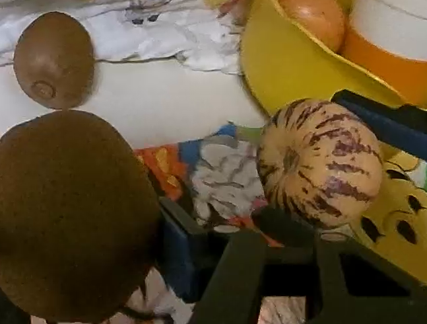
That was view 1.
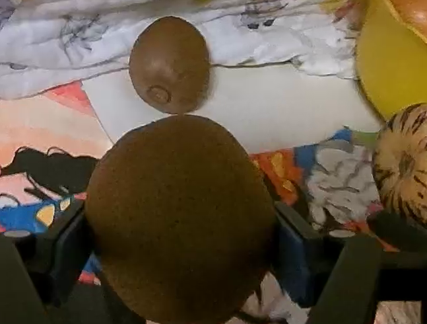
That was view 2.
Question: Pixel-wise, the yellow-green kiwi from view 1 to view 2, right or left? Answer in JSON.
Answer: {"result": "right"}

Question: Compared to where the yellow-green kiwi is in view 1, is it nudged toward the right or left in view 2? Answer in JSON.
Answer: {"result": "right"}

